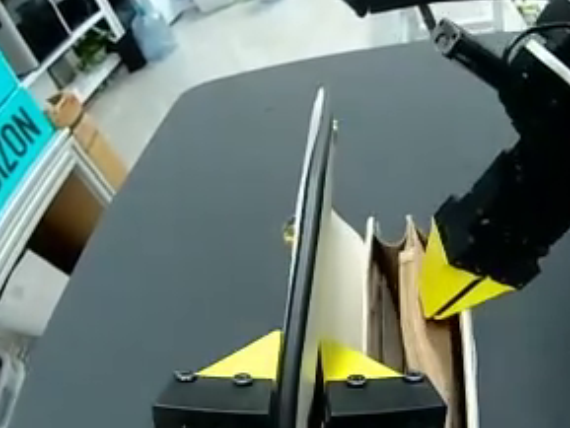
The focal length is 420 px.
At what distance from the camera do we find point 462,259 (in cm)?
14.7

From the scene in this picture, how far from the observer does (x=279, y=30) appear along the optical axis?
288.2cm

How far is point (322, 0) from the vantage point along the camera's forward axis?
3020mm

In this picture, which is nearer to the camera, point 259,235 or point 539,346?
point 539,346

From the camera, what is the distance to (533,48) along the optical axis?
0.090 m

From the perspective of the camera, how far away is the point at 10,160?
0.806 meters

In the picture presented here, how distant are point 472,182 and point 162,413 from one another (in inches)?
14.89

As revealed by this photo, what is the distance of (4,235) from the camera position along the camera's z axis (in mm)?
737

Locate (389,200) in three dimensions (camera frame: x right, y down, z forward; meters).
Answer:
(0.104, -0.013, 0.409)

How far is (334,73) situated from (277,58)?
83.23 inches

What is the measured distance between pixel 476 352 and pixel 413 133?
10.62 inches

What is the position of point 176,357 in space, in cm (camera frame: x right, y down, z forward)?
(-10.3, 13.7, 37.0)

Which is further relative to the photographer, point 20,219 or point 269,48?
point 269,48

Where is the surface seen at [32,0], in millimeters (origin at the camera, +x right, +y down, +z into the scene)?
(-1918, -1558, 2414)

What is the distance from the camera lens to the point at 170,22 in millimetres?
3853

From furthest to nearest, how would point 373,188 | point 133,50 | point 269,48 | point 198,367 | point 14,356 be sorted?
1. point 133,50
2. point 269,48
3. point 14,356
4. point 373,188
5. point 198,367

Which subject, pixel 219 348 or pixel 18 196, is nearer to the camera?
pixel 219 348

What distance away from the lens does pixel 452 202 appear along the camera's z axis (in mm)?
151

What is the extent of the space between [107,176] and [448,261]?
1071 millimetres

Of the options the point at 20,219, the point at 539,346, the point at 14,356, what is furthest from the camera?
the point at 14,356

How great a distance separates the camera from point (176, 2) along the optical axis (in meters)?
3.889

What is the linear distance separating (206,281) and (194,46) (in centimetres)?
331.1

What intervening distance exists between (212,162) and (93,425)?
0.364 meters
